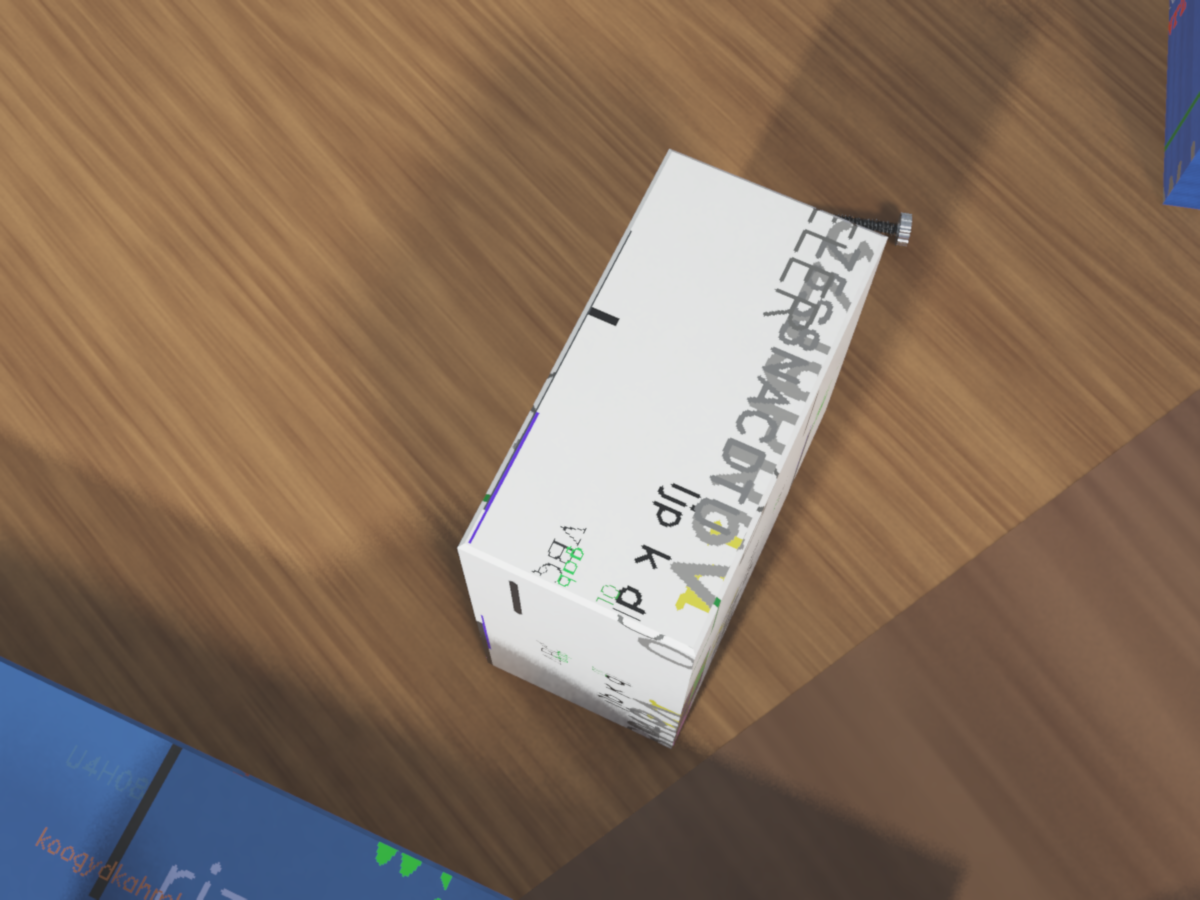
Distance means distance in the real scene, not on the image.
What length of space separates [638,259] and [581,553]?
0.159 ft

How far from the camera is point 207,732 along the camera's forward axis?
283mm

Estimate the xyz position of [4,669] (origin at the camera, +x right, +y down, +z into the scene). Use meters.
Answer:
(-0.097, 0.036, 0.251)

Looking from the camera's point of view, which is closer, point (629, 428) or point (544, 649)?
point (629, 428)

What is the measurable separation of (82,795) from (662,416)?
0.360 ft

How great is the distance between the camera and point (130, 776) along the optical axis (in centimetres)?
24.5

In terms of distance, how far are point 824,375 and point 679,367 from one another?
0.072 ft

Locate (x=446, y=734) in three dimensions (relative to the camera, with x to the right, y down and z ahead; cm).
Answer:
(-2.8, 5.2, 28.3)

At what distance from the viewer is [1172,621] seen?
291 millimetres

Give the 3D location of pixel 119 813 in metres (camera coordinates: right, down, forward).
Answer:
(-0.076, 0.057, 0.243)

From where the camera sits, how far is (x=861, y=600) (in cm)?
29.3

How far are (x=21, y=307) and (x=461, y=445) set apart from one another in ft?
0.31

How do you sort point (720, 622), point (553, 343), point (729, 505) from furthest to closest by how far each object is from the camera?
point (553, 343) → point (720, 622) → point (729, 505)

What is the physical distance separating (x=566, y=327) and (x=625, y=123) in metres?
0.05

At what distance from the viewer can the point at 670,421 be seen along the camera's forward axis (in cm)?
22.9

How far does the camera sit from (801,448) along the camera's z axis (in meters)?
0.27

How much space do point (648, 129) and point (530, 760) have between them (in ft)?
0.45

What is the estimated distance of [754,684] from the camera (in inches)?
11.28

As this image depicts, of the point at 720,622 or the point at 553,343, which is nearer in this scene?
the point at 720,622

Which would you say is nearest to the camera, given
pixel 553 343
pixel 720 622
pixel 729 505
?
pixel 729 505

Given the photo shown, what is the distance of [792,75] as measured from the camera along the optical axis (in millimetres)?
336

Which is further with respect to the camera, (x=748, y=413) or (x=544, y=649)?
(x=544, y=649)

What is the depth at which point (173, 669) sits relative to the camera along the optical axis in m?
0.29
